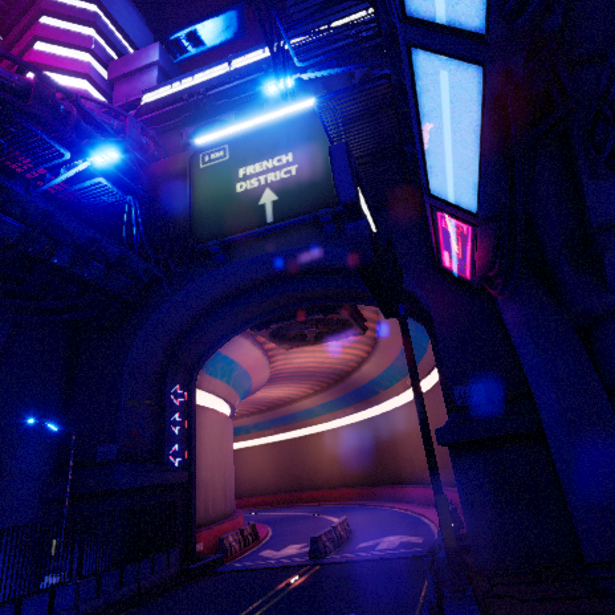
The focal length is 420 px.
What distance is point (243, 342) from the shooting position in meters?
25.5

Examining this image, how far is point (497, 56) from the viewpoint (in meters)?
5.85

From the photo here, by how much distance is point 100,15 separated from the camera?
1193 inches

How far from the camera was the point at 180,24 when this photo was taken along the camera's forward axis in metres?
40.6

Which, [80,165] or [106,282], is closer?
[80,165]

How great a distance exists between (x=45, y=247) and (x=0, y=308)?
164 inches

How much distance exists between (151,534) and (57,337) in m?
9.46

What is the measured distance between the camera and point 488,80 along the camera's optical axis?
20.6 ft

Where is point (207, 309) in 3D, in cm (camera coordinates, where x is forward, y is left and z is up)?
(2121, 492, -5)

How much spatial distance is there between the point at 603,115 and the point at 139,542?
1982cm

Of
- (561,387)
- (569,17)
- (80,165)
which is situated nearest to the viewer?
(569,17)

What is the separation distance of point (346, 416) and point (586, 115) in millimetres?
40703

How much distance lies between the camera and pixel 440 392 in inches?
1054

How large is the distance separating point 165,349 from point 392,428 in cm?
2459

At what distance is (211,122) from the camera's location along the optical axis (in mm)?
25103

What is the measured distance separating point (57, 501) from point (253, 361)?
1382cm

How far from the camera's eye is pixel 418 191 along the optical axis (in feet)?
50.8

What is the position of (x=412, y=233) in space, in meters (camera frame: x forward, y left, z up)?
(16.19, -4.10, 2.88)

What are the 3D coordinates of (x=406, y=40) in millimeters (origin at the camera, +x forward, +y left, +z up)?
(6602, -1594, 4308)

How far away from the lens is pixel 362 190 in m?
6.34

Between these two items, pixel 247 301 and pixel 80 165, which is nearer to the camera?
pixel 80 165

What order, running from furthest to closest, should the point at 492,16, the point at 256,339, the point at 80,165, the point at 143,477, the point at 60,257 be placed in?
the point at 256,339 → the point at 143,477 → the point at 60,257 → the point at 80,165 → the point at 492,16
